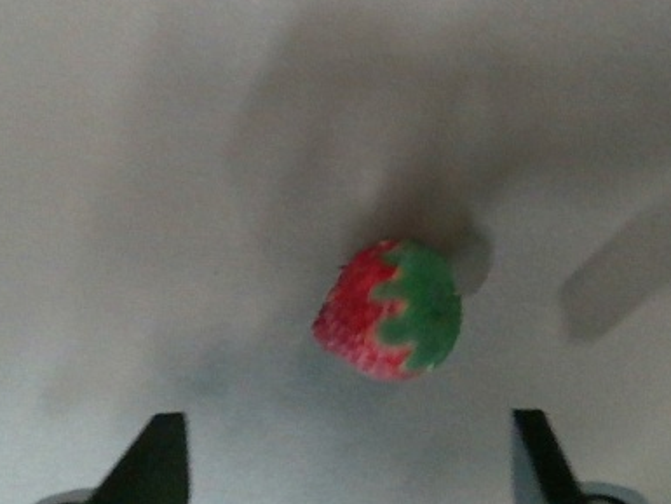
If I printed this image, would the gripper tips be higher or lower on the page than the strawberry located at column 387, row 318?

The gripper tips are lower in the image.

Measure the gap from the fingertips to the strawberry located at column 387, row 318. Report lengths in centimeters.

The strawberry located at column 387, row 318 is located 4 cm from the end effector's fingertips.

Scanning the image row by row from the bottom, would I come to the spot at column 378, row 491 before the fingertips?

Yes.

